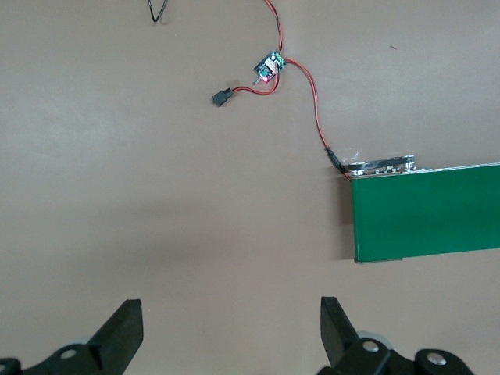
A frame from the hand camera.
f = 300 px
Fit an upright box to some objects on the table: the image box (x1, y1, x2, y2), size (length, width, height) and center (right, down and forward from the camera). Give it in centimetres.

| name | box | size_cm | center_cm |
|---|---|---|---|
| small circuit board | [347, 155, 416, 177] | [12.4, 2.8, 6.8] | [23.1, -3.9, 54.0] |

